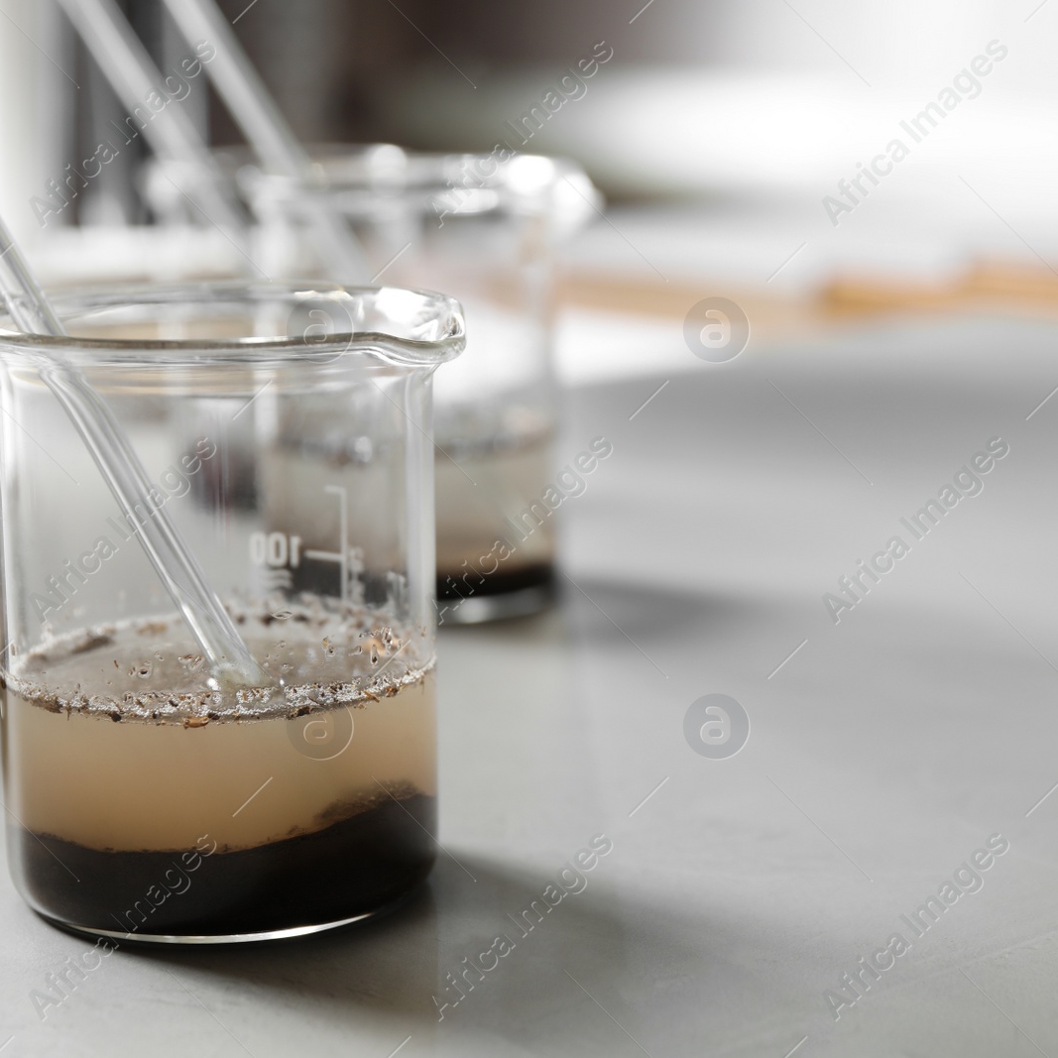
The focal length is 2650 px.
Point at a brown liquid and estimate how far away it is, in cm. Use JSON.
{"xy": [221, 779], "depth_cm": 35.1}
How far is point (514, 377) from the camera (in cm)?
52.6
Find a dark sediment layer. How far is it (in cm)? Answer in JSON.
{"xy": [237, 876], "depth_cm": 35.2}
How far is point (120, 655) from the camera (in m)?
0.369
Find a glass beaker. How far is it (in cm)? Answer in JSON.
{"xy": [277, 560], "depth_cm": 37.5}
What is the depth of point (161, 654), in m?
0.368
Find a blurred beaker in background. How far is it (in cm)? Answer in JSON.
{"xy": [507, 325], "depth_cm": 52.4}
